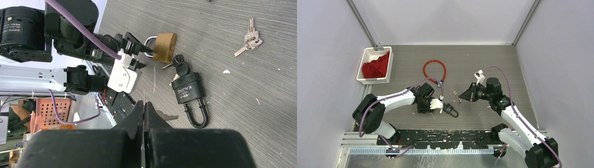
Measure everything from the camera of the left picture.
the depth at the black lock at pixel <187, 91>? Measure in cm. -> 28.0 cm
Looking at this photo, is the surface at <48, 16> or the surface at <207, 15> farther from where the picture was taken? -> the surface at <207, 15>
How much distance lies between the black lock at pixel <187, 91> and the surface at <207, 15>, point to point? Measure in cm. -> 15.1 cm
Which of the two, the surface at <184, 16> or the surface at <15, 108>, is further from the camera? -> the surface at <15, 108>
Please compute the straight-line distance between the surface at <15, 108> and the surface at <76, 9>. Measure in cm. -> 144.7 cm
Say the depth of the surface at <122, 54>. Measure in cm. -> 24.2 cm
